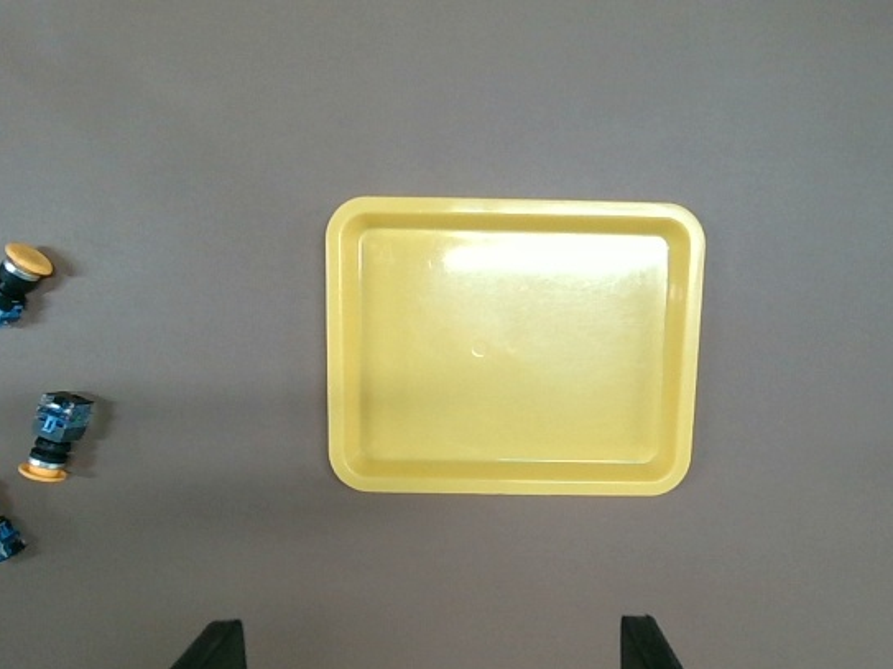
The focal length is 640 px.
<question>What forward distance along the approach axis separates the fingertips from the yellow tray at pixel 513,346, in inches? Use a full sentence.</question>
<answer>The along-axis distance from the fingertips to the yellow tray at pixel 513,346 works out to 17.3 inches.</answer>
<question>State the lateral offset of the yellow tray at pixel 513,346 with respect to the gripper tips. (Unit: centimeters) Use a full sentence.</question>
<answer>The sideways correction needed to align the end effector with the yellow tray at pixel 513,346 is 5.0 centimeters right.</answer>
